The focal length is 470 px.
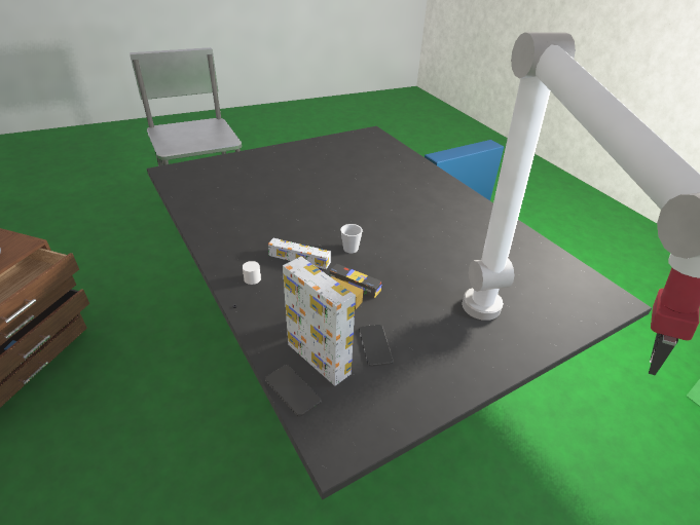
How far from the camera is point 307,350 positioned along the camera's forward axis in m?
1.175

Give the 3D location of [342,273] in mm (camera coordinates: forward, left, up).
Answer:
(1433, 22, -36)

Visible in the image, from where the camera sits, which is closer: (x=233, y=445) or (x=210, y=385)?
(x=233, y=445)

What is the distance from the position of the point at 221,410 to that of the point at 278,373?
748mm

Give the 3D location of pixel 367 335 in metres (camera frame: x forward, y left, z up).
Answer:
(1.274, -0.048, -0.202)

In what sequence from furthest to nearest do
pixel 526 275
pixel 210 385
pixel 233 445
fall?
pixel 210 385 → pixel 233 445 → pixel 526 275

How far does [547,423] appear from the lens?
5.799 ft

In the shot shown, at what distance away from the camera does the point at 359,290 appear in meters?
1.358

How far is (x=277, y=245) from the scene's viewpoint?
1.525 metres

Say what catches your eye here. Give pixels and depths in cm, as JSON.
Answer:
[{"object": "box", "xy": [319, 319], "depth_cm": 106.0}, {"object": "cup", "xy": [351, 237], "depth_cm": 153.4}, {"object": "cylinder", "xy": [251, 272], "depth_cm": 141.2}]

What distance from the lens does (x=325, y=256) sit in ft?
4.874

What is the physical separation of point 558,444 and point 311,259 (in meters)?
1.155

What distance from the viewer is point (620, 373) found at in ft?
6.486

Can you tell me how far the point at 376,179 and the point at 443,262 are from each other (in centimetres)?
61.0

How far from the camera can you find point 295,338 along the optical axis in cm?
119.8

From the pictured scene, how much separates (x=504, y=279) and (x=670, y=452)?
109.9 cm

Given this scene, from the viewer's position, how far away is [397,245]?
163.2cm

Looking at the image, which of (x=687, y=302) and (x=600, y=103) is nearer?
(x=687, y=302)
